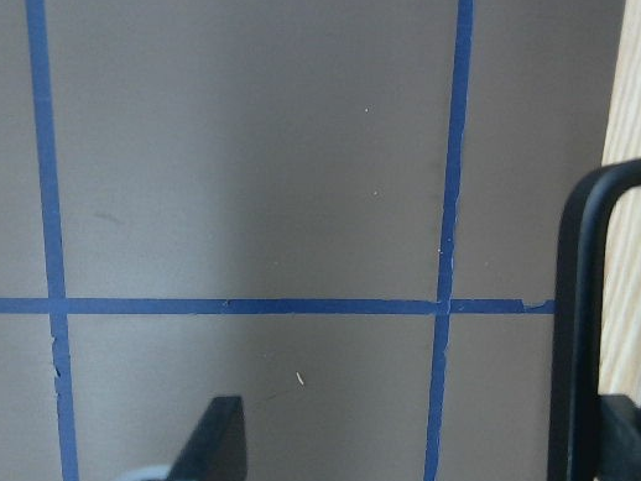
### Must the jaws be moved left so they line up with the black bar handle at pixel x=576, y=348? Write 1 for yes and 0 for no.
0

